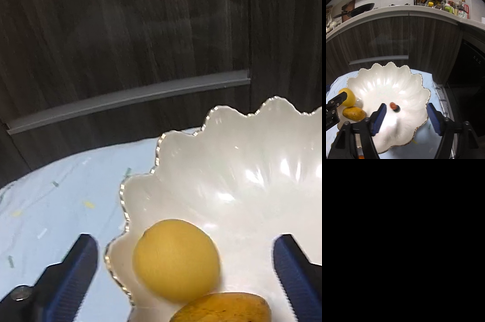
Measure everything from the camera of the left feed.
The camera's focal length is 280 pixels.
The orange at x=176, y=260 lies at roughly 6.7 in from the camera.
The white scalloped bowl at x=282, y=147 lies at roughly 10.4 in from the camera.
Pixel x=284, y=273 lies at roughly 3.7 in from the camera.
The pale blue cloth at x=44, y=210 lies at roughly 11.9 in from the camera.
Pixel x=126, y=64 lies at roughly 20.9 in from the camera.
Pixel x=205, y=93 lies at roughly 23.1 in from the camera.
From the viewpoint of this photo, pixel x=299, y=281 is 3.1 in away.
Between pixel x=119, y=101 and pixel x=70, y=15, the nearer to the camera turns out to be pixel x=70, y=15.
